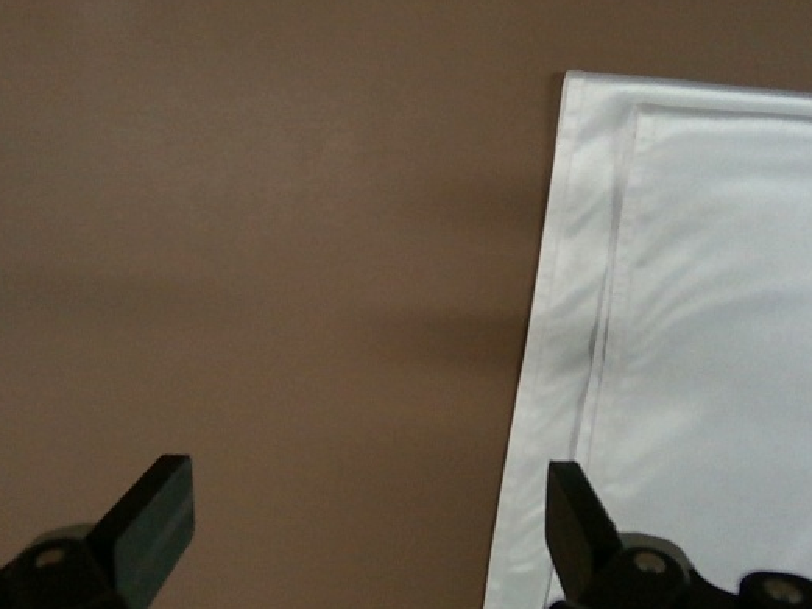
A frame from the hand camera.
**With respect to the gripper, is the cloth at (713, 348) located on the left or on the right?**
right

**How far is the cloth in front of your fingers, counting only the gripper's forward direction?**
215 millimetres

